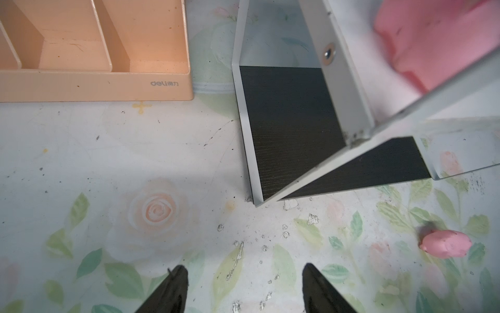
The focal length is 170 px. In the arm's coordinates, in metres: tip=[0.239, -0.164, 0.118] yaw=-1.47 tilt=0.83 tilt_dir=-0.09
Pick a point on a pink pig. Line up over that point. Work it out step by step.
Pink pig: pixel (445, 244)
Where the gripper would land: (224, 250)
Gap right in the image ≈ 0.277 m
Gap up in the image ≈ 0.004 m
Image right, in the arm's axes = (cos(yaw), sin(yaw)) = (cos(-1.47), sin(-1.47)) = (0.101, -0.995)
Image up, in the arm's axes = (-sin(yaw), cos(yaw)) = (0.995, 0.101)
Move = gap right × image right + gap up × image up = 0.277 × (0.101, -0.995) + 0.004 × (0.995, 0.101) = (0.032, -0.275) m
Target = tip + move = (0.239, -0.164) + (0.032, -0.275) = (0.271, -0.439) m
Length of the move = √(0.032² + (-0.275)²) = 0.277 m
Lined up before the move (within 0.02 m)? 0.277 ≥ 0.02, so no
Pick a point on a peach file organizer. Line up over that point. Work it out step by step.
Peach file organizer: pixel (82, 50)
Where the gripper would land: (224, 250)
Gap right in the image ≈ -0.173 m
Gap up in the image ≈ 0.203 m
Image right, in the arm's axes = (cos(yaw), sin(yaw)) = (cos(-1.47), sin(-1.47)) = (0.101, -0.995)
Image up, in the arm's axes = (-sin(yaw), cos(yaw)) = (0.995, 0.101)
Move = gap right × image right + gap up × image up = -0.173 × (0.101, -0.995) + 0.203 × (0.995, 0.101) = (0.185, 0.193) m
Target = tip + move = (0.239, -0.164) + (0.185, 0.193) = (0.424, 0.029) m
Length of the move = √(0.185² + 0.193²) = 0.267 m
Lined up before the move (within 0.02 m)? 0.267 ≥ 0.02, so no
